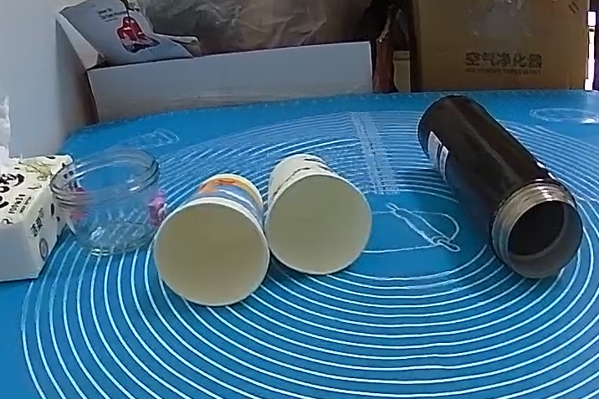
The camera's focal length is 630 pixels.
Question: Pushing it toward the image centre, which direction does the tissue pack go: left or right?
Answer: right

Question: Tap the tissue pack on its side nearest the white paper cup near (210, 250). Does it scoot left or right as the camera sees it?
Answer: left

